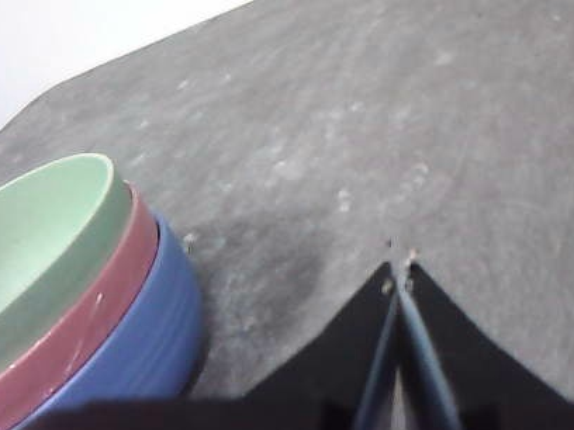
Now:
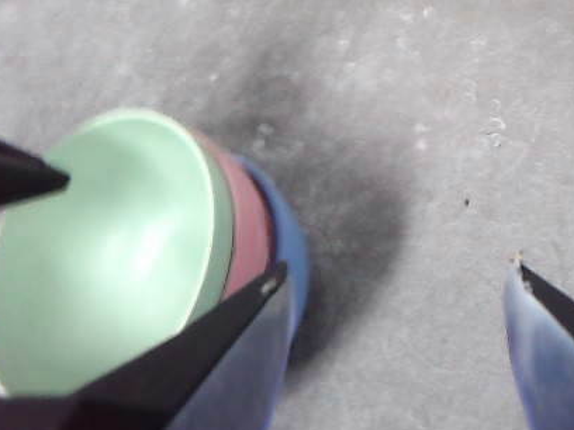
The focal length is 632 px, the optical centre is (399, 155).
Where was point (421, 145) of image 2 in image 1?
[343, 207]
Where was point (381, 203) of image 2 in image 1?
[300, 268]
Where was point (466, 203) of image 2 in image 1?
[388, 244]
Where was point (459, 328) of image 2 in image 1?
hidden
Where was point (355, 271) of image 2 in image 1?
[264, 342]
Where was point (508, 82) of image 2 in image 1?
[430, 134]
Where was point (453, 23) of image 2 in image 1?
[378, 107]
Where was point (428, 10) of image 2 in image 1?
[356, 105]
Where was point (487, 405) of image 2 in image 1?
out of view
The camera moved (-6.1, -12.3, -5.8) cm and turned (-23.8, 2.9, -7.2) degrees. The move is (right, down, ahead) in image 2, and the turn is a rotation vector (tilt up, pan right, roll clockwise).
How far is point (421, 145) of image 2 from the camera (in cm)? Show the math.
Match in image 1: (343, 207)
Lens distortion: small
With the camera's turn undone = (343, 207) rotated by (23.8, -2.9, 7.2) degrees = (317, -74)
Shift in y = -74 - 145 = -219 px
Pixels from centre = -74 - 155 = -229 px
Depth = (focal length × move down - pixels from centre × move ahead) / shift = (632 × (-12.3) - (-229) × (-5.8)) / (-219) = (-7773.6 - 1328.2) / (-219) = -9101.8 / (-219) = 41.6 cm
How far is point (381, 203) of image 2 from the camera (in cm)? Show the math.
Match in image 1: (300, 268)
Lens distortion: small
With the camera's turn undone = (300, 268) rotated by (23.8, -2.9, 7.2) degrees = (268, -14)
Shift in y = -14 - 203 = -217 px
Pixels from centre = -14 - 155 = -169 px
Depth = (focal length × move down - pixels from centre × move ahead) / shift = (632 × (-12.3) - (-169) × (-5.8)) / (-217) = (-7773.6 - 980.2) / (-217) = -8753.8 / (-217) = 40.3 cm
